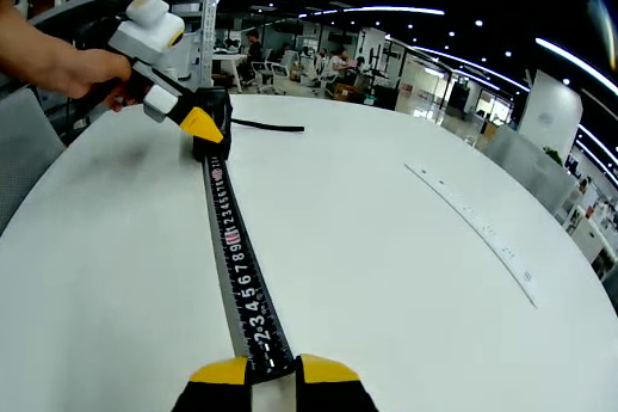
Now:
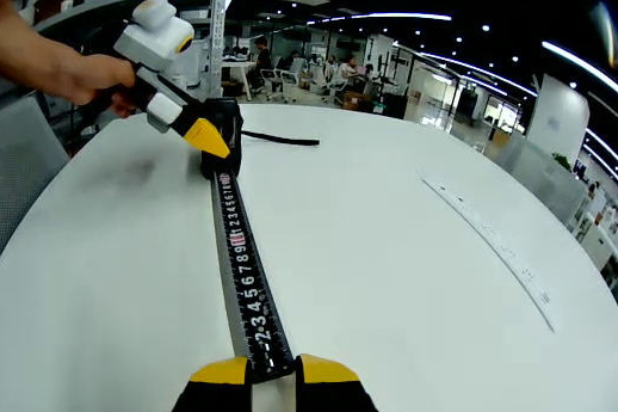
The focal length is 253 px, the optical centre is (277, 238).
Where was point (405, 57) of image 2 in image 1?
[396, 51]
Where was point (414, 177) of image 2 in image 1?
[402, 165]
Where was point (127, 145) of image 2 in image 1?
[120, 135]
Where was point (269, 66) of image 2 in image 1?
[259, 58]
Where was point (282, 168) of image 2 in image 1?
[273, 156]
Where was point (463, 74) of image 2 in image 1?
[455, 68]
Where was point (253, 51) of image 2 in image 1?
[244, 44]
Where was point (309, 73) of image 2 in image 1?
[300, 65]
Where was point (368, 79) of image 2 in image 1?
[359, 71]
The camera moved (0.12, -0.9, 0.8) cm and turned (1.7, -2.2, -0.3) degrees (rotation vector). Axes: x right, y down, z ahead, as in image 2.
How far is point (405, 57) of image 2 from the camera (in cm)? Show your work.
In image 1: (396, 51)
Lens distortion: too large to triangulate
Depth: about 417.2 cm
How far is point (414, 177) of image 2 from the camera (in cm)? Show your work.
In image 1: (402, 165)
Lens distortion: too large to triangulate
Depth: about 35.1 cm
